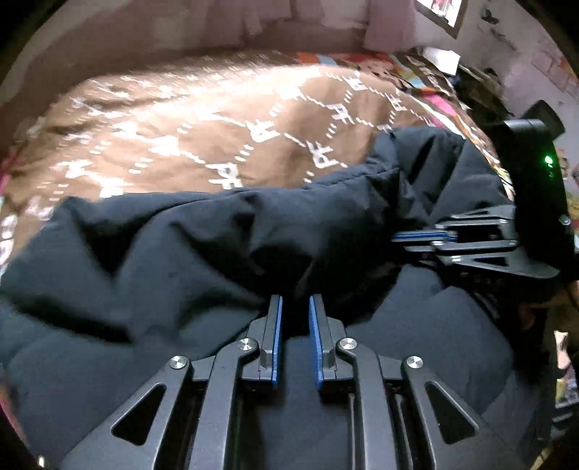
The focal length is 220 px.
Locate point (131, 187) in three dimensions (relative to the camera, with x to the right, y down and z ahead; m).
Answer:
(-0.135, -0.049, 0.150)

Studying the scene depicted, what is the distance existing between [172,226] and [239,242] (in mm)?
35

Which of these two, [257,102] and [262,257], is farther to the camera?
[257,102]

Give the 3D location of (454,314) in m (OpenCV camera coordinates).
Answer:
(0.094, 0.041, 0.098)

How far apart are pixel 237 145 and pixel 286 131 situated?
0.054 m

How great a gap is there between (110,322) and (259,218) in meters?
0.092

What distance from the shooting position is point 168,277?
0.090 metres

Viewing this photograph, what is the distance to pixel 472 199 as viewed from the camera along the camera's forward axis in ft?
0.515

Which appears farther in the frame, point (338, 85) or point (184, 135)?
point (338, 85)

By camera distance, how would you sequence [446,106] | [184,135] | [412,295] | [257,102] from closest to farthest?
[412,295] < [184,135] < [257,102] < [446,106]

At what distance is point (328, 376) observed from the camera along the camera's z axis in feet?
0.206

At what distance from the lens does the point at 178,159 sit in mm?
177

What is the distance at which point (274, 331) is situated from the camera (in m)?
0.083

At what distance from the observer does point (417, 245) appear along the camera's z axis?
0.494 ft

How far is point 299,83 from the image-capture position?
0.781 feet

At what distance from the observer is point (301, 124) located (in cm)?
22.0

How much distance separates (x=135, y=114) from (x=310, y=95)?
0.774 ft

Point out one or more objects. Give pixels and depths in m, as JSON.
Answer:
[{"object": "large dark navy padded jacket", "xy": [174, 253], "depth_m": 0.094}, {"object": "colourful cartoon sheet", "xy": [362, 59], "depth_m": 0.632}, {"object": "brown blanket", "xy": [217, 119], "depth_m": 0.207}]
